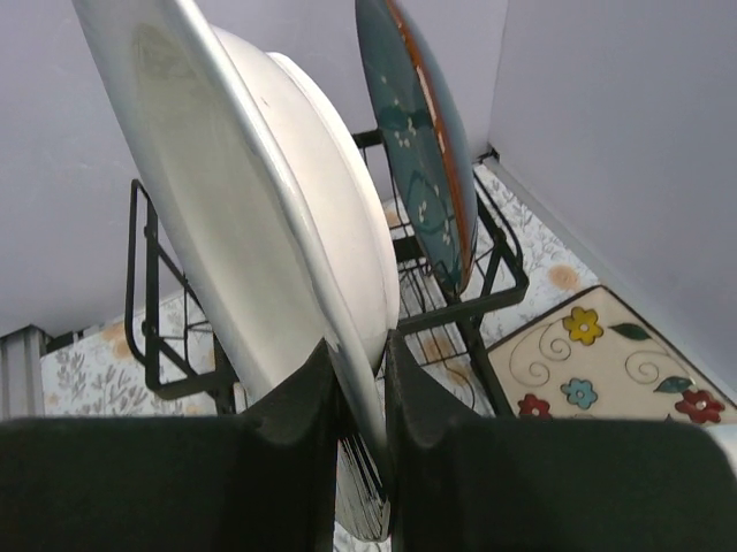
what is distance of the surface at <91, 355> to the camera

Approx. 59.1 cm

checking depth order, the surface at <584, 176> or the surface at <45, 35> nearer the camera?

The surface at <45, 35>

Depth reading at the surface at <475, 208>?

Approx. 24.7 cm

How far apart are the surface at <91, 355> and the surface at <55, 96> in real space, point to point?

Approx. 32.6 cm

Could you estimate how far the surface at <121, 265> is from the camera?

Approx. 60.8 cm

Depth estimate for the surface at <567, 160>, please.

Approx. 61.0 cm

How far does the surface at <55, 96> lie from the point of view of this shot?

Approx. 43.3 cm

